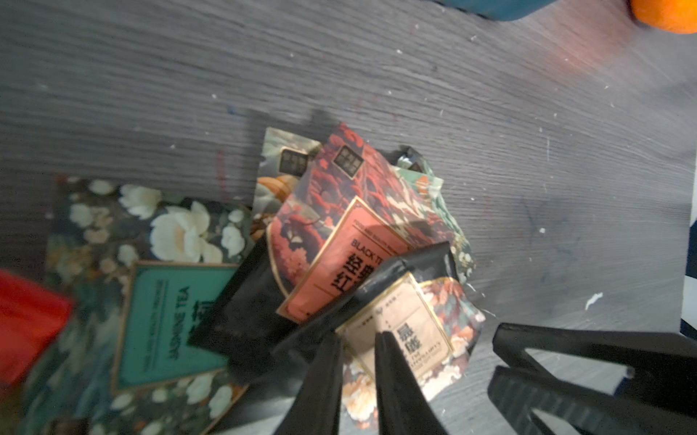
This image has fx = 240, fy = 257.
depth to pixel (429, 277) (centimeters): 9.5
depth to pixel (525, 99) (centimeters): 16.0
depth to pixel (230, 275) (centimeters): 8.2
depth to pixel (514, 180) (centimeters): 16.0
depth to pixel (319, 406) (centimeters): 6.1
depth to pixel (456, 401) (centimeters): 14.8
